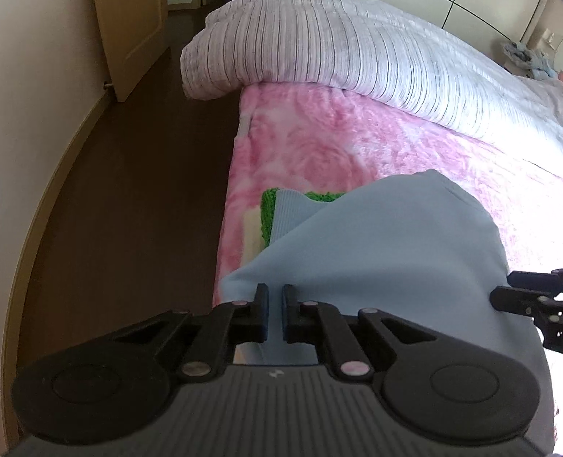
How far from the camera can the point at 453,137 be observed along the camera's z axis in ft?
1.55

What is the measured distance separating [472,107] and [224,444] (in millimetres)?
675

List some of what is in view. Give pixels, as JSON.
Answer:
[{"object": "light blue garment", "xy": [372, 259]}, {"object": "green knit", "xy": [268, 212]}]

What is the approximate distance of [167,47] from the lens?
149.8 centimetres

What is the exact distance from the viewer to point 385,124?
425 millimetres

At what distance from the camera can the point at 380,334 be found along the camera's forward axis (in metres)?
0.08

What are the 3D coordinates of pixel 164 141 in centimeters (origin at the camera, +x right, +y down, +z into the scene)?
(-51.9, -38.7, 108.2)

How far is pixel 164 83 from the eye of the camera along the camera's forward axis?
128.0 cm

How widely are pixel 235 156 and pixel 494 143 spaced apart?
0.63m

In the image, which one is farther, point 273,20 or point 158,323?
point 273,20

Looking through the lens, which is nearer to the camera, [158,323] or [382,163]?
[158,323]

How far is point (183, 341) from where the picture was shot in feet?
0.27

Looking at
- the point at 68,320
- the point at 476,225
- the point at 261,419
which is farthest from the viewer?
the point at 68,320

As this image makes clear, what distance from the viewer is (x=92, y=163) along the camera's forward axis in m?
0.99

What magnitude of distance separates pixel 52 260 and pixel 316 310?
1119 mm

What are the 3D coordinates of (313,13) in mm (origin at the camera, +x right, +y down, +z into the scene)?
(64, -417, 402)

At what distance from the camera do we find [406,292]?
168mm

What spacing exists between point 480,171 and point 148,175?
1101mm
